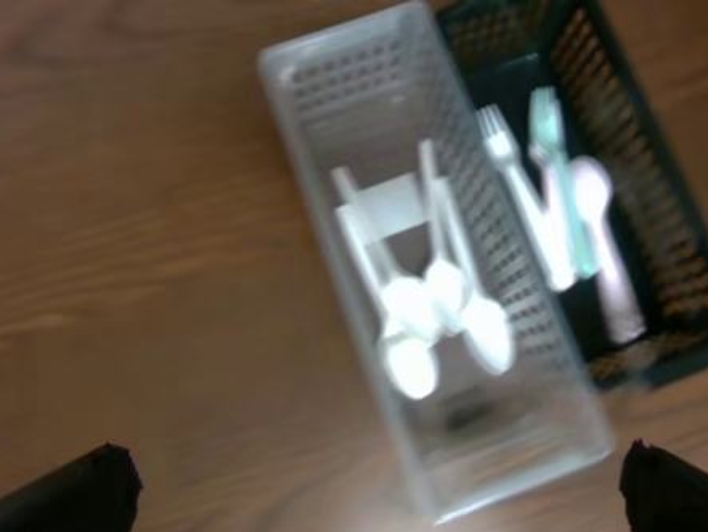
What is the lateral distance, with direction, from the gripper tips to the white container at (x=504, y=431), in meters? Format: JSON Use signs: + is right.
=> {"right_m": 0.102}
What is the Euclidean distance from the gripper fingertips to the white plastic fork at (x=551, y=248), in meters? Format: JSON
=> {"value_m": 0.366}
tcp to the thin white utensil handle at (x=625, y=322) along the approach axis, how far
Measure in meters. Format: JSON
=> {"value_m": 0.292}
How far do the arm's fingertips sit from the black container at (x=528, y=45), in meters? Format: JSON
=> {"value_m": 0.445}
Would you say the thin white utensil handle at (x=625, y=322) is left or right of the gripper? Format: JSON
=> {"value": "right"}
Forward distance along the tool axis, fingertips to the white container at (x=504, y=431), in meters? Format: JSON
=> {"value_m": 0.248}
